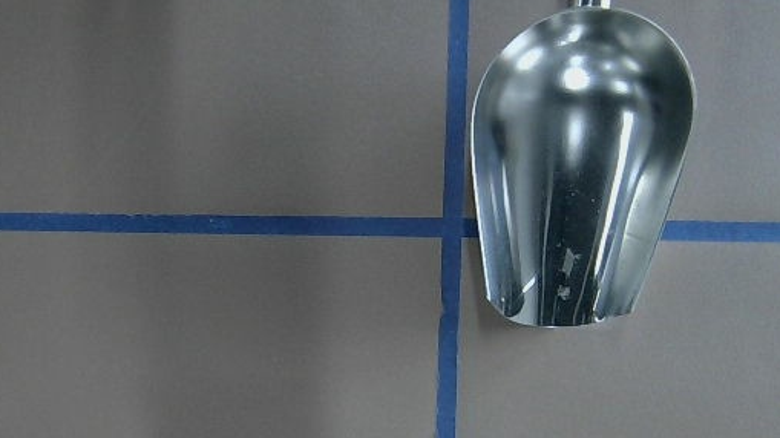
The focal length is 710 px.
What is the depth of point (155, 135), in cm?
38.1
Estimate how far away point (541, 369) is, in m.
0.363
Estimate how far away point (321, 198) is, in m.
0.373
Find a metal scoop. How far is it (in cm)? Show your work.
Location: (581, 117)
Edges: (476, 103), (683, 151)
Size in pixels = √((683 - 476)² + (151 - 103)²) = 212 px
True size ≈ 9.6 cm
Distance = focal length · true size / size in pixels = 710 · 9.6 / 212 = 32.2 cm
